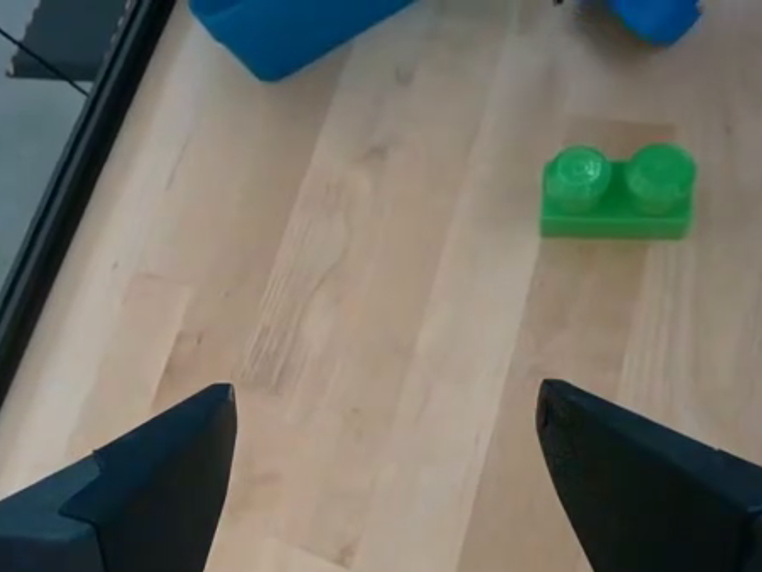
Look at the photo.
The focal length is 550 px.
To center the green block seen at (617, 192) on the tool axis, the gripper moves 109 mm to the right and 22 mm up.
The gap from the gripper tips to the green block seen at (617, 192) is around 184 mm.
